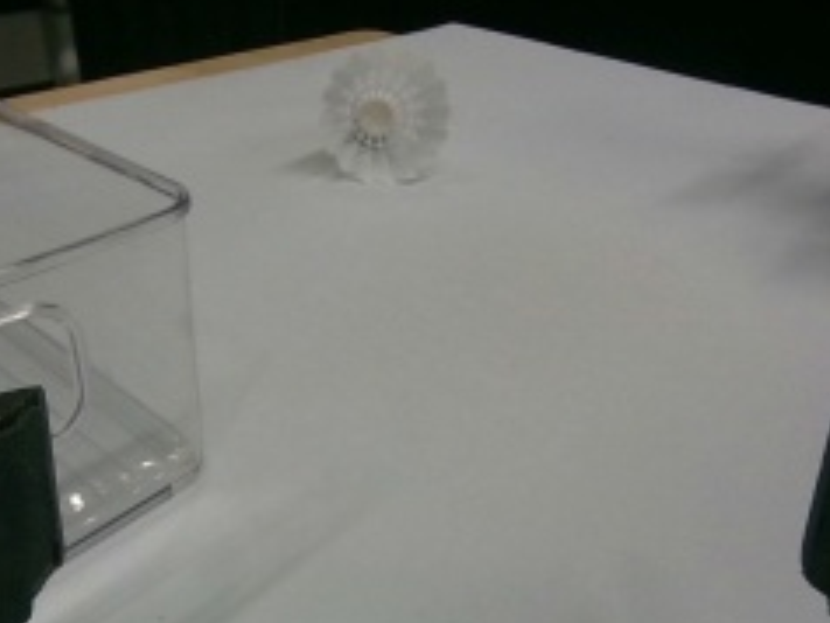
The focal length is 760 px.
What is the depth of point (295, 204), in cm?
35.0
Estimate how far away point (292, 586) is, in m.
0.18
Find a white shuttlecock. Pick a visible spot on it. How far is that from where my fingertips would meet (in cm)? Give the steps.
Where the fingertips would meet: pixel (425, 443), depth: about 11.4 cm
White shuttlecock: pixel (390, 92), depth: about 37.3 cm
Ahead = object depth - fingertip depth = 37.3 - 11.4 = 25.9 cm
Right of the fingertips: about 0.5 cm
Down from the fingertips: about -15.5 cm
Total distance = sqrt(ahead^2 + right^2 + down^2) = sqrt(25.9^2 + 0.5^2 + (-15.5)^2) = 30.2 cm
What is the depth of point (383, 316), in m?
0.28
